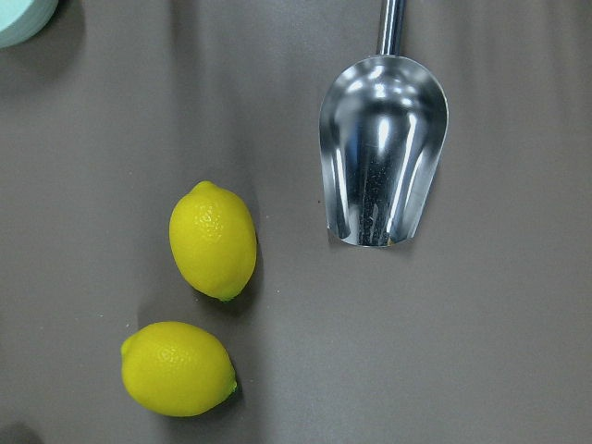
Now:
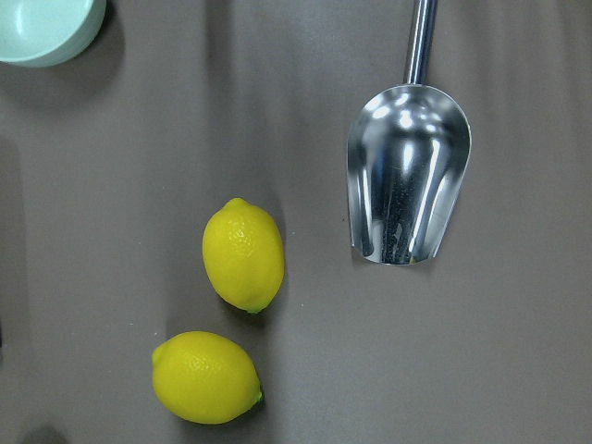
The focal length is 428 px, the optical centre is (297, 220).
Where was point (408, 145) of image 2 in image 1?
[384, 121]
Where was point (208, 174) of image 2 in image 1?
[177, 157]
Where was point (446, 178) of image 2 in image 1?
[423, 154]
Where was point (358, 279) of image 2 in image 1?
[336, 263]
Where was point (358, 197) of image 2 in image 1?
[332, 177]
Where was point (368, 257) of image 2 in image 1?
[345, 239]
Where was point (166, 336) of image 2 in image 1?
[138, 327]
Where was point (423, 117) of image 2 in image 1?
[398, 90]
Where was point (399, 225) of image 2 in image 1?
[375, 205]
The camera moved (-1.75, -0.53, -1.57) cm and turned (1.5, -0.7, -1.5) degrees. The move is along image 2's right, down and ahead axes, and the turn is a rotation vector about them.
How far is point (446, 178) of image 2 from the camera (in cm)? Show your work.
Match in image 1: (423, 154)
Lens distortion: small
Corrected for the turn = (423, 154) rotated by (-1.5, 0.7, 1.5) degrees = (430, 169)
Disparity in x = 430 - 446 = -16 px
Pixels from centre = 430 - 297 = 133 px
Depth = (focal length * move right - pixels from centre * move ahead) / disparity = (428 * (-1.75) - 133 * (-1.57)) / (-16) = (-749 - (-208.81)) / (-16) = -540.19 / (-16) = 33.8 cm
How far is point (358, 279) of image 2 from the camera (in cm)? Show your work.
Match in image 1: (336, 263)
Lens distortion: small
Corrected for the turn = (336, 263) rotated by (-1.5, 0.7, 1.5) degrees = (340, 275)
Disparity in x = 340 - 358 = -18 px
Pixels from centre = 340 - 297 = 43 px
Depth = (focal length * move right - pixels from centre * move ahead) / disparity = (428 * (-1.75) - 43 * (-1.57)) / (-18) = (-749 - (-67.51)) / (-18) = -681.49 / (-18) = 37.9 cm
